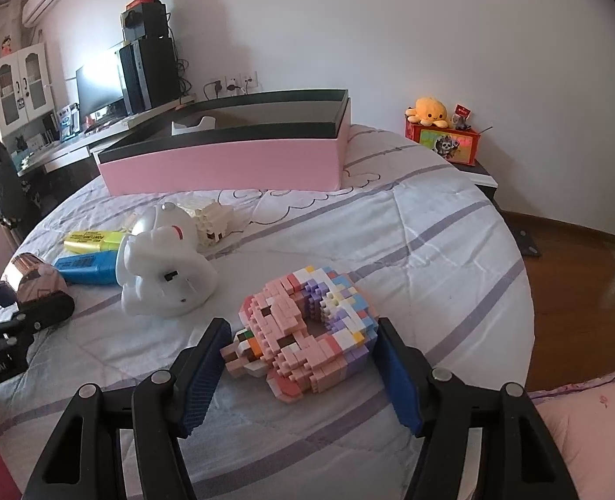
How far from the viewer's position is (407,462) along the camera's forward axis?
68 millimetres

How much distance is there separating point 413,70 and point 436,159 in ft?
3.57

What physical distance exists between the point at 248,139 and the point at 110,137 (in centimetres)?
109.6

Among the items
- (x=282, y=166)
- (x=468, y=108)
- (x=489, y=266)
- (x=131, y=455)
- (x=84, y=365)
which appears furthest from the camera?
(x=468, y=108)

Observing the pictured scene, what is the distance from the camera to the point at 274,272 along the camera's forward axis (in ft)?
0.48

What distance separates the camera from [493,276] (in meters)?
0.13

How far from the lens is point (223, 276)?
148 mm

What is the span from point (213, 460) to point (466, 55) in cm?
150.5

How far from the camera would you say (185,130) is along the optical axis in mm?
250

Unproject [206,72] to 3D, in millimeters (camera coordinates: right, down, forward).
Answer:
(-520, -936, 1121)

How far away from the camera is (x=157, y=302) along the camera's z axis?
11.6 centimetres

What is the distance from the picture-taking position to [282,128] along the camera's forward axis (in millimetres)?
196

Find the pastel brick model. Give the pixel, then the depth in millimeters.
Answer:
(304, 332), 92 millimeters

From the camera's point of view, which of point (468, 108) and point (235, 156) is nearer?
point (235, 156)

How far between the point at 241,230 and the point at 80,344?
0.432ft

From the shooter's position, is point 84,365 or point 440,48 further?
point 440,48

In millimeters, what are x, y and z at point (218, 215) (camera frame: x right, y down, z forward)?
(-59, -23, 171)

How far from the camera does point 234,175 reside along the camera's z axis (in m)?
0.23
